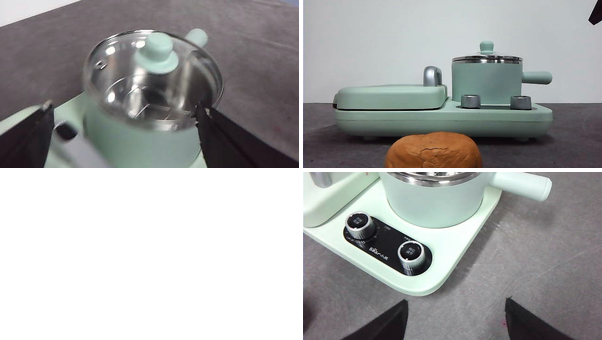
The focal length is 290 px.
1. How far left or right of the fingertips is the small mint-green knob at (158, 51)?
right by 3.3 cm
2. What's the camera depth reading for the small mint-green knob at (158, 51)?
31.2 cm
